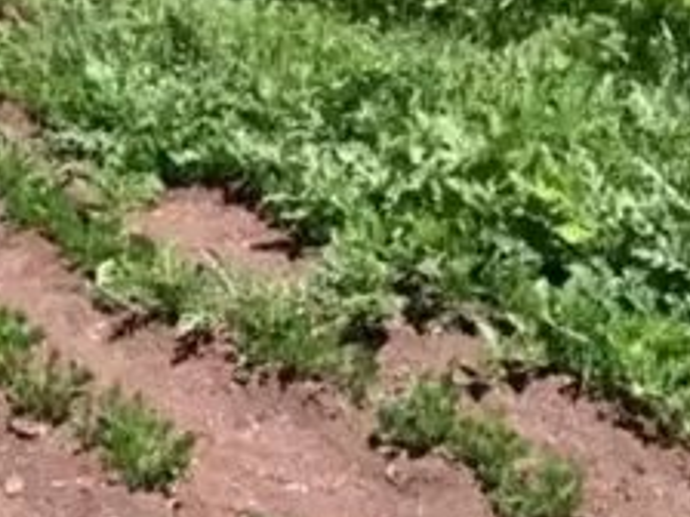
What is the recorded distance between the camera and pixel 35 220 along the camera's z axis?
407cm

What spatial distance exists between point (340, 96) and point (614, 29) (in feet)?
3.45

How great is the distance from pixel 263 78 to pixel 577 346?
1571 millimetres

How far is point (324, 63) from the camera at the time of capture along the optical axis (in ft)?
15.5

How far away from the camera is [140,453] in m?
3.06

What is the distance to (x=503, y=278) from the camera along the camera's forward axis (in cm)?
347

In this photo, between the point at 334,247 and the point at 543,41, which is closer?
the point at 334,247

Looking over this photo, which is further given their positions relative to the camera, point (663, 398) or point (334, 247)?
point (334, 247)

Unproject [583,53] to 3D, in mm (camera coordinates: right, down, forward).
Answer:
(738, -633, 4896)

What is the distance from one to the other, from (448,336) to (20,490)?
0.95 m

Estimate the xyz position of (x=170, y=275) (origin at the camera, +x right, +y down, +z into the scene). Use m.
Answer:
(-0.39, 0.04, 3.63)

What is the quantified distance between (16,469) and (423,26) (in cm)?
301

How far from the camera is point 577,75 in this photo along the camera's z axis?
15.0 feet

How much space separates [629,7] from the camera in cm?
497

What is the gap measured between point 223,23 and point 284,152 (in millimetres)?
1205

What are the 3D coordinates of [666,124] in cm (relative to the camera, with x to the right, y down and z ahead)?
(82, -34, 403)

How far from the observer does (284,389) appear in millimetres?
3327

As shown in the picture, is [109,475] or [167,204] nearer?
[109,475]

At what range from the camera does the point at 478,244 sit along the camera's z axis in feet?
11.8

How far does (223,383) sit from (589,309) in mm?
781

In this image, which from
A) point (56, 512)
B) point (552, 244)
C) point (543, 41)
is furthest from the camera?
point (543, 41)

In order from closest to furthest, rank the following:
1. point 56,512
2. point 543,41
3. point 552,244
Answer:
1. point 56,512
2. point 552,244
3. point 543,41

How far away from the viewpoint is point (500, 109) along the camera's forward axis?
3998 millimetres
